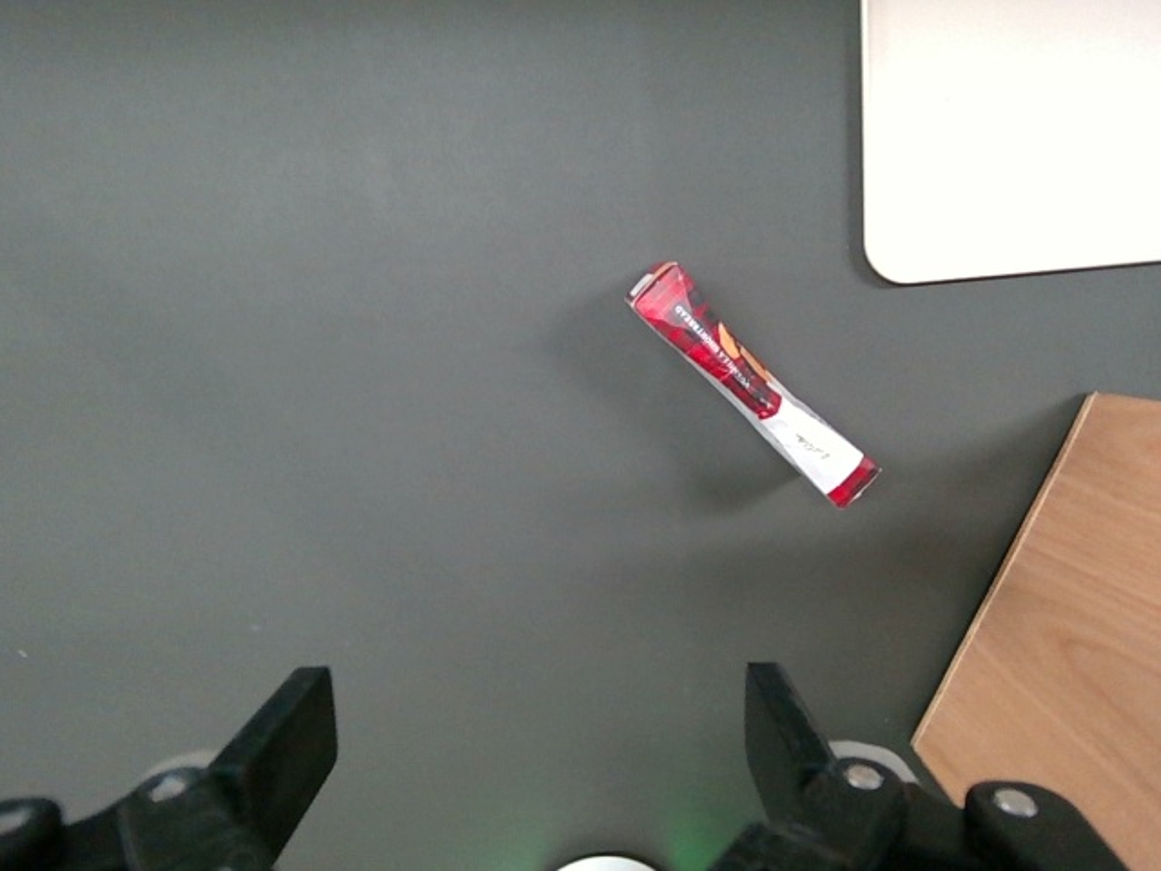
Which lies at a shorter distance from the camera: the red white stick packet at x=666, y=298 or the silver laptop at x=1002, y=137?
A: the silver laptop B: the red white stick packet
B
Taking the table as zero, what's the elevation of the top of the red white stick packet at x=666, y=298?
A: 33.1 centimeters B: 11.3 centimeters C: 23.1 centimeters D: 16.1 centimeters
B
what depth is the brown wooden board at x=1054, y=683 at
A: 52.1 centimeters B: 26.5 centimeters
A
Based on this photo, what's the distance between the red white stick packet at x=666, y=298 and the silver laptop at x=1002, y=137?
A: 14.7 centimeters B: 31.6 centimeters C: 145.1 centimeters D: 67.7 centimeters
B
